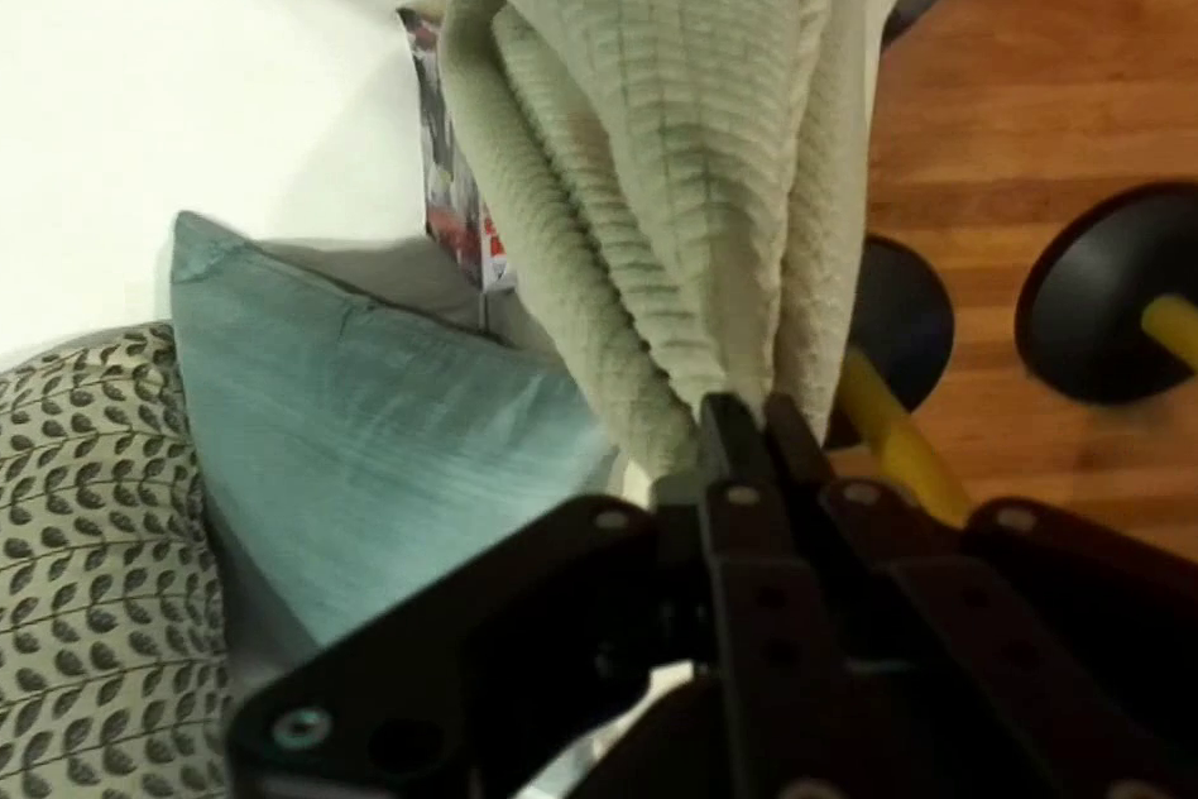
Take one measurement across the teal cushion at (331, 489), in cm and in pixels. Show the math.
True span ≈ 22.0 cm
Opposite edges: (283, 603), (407, 311)
Span in pixels = √((407 - 283)² + (603 - 311)²) = 317 px
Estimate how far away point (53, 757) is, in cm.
52.8
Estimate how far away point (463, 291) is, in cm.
73.8
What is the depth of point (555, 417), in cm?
55.8
